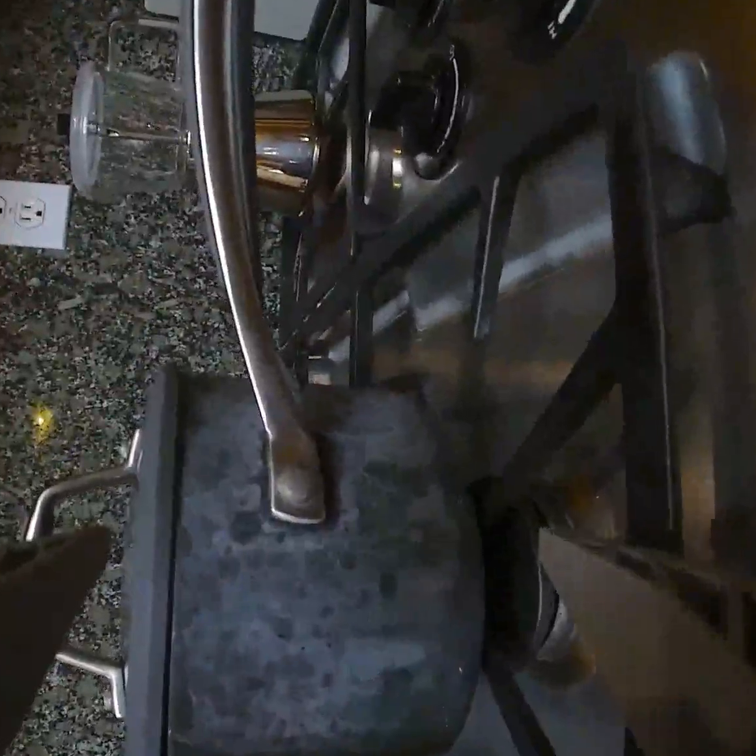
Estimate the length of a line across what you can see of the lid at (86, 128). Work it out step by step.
Real span ≈ 9.5 cm
Opposite edges: (82, 195), (90, 62)
Span in the image = √((90 - 82)² + (195 - 62)²) = 133 px
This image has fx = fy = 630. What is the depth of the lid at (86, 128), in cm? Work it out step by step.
Distance = focal length × real span / span in the image = 630 × 9.5 / 133 = 45.0 cm
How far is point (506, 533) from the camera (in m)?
0.205
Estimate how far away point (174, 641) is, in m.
0.166
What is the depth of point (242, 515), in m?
0.179
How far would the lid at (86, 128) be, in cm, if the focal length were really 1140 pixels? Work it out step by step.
Distance = focal length × real span / span in the image = 1140 × 9.5 / 133 = 81.4 cm
